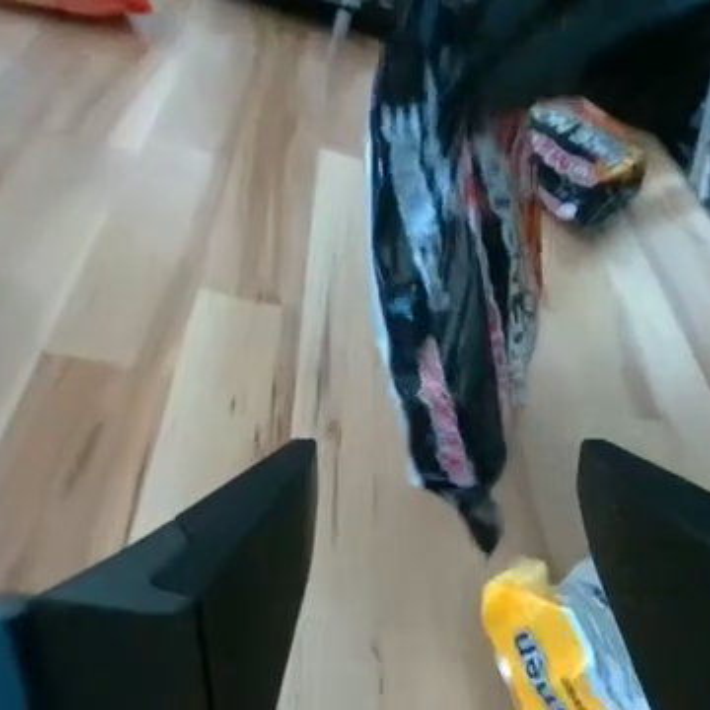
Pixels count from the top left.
1. Fingertips: closer than 1 inch to the packet located at (563, 659)?
No
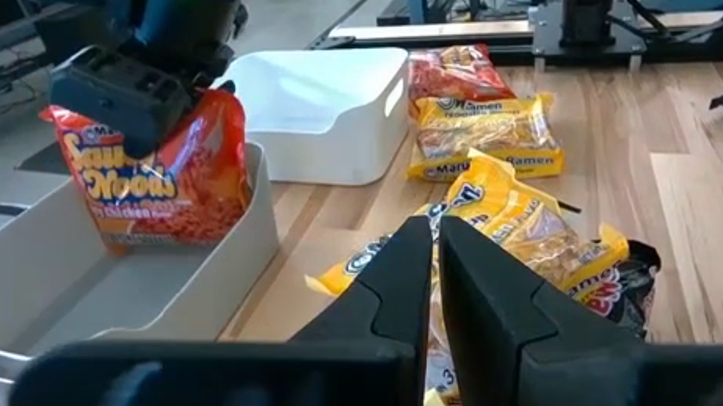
2. Fingertips: closer than 6 inches to the red-orange packet located at (167, 201)?
No
